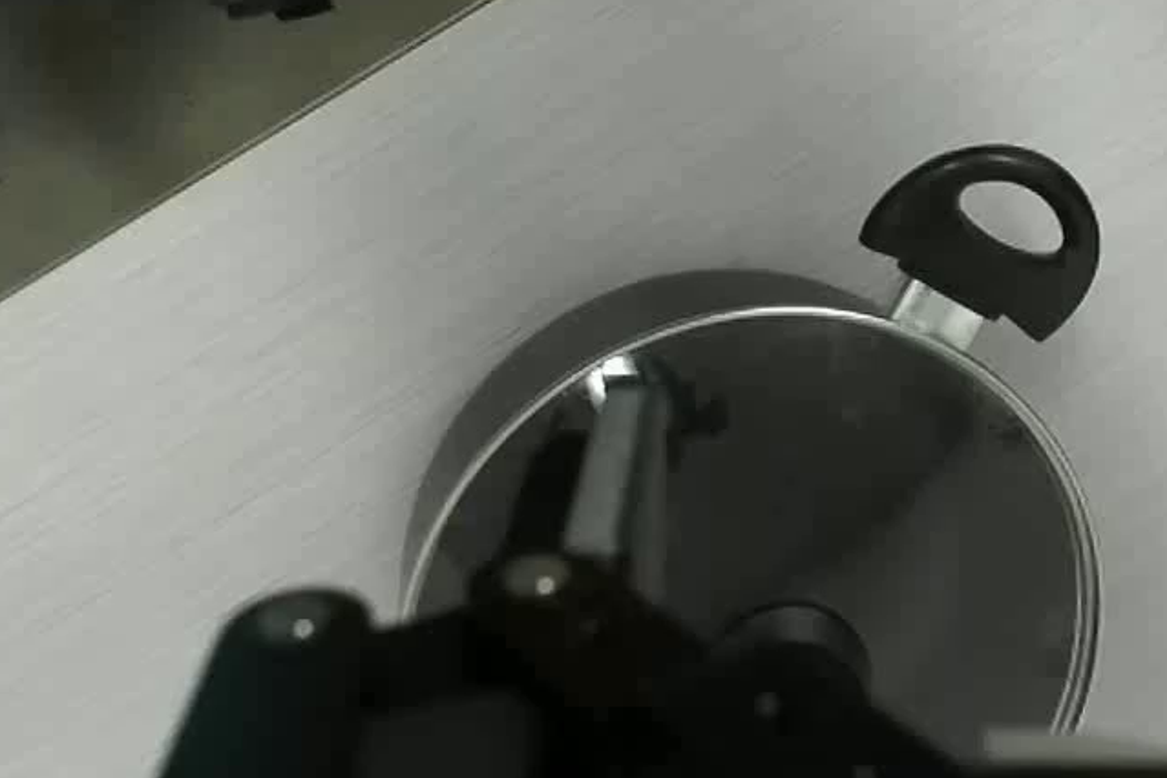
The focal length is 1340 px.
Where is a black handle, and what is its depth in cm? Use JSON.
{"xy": [970, 278], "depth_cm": 44.4}
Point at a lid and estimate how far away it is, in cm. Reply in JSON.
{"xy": [943, 504], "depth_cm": 46.5}
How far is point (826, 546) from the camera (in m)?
0.474
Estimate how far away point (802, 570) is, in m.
0.476
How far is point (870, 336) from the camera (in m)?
0.438
